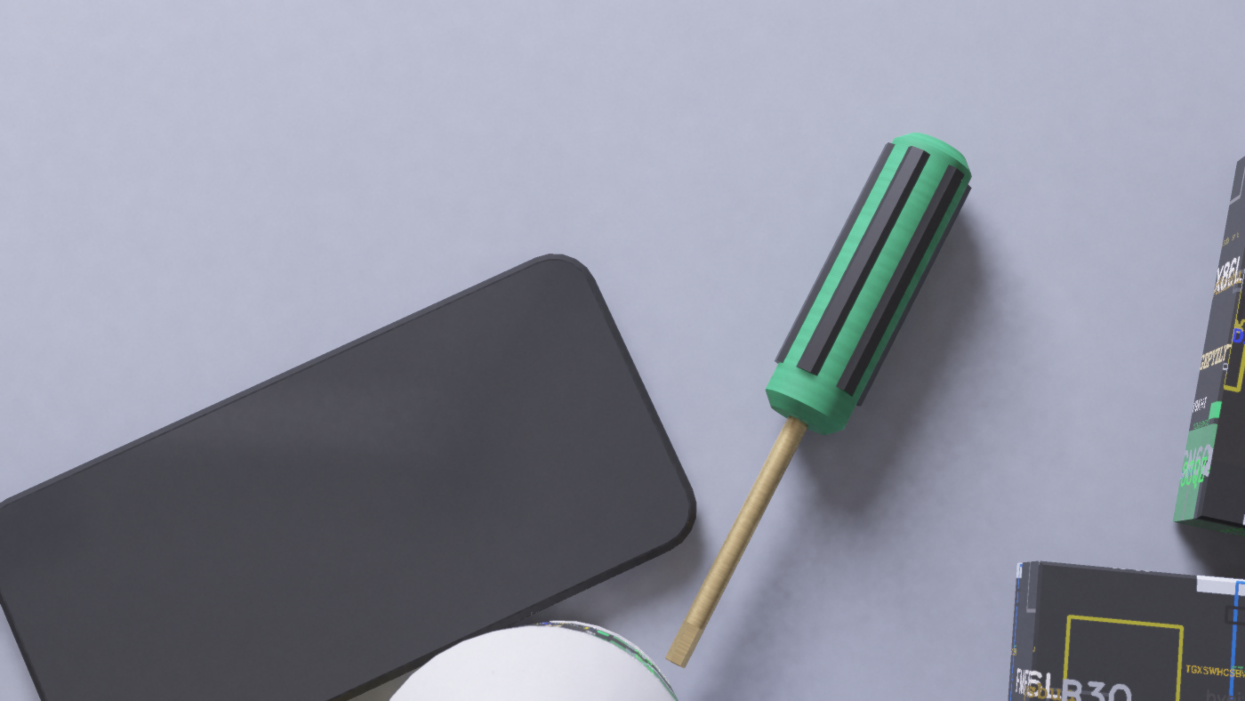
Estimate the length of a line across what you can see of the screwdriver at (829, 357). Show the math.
Real span ≈ 13.7 cm
Opposite edges: (675, 664), (940, 140)
Span in the image = √((940 - 675)² + (664 - 140)²) = 587 px
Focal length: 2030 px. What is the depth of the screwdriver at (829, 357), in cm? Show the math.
Distance from the camera = focal length × real span / span in the image = 2030 × 13.7 / 587 = 47.4 cm
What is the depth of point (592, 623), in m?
0.485
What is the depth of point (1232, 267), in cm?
48.0
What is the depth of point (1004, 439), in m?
0.489
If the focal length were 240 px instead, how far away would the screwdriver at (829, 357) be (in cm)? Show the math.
Distance from the camera = focal length × real span / span in the image = 240 × 13.7 / 587 = 5.6 cm
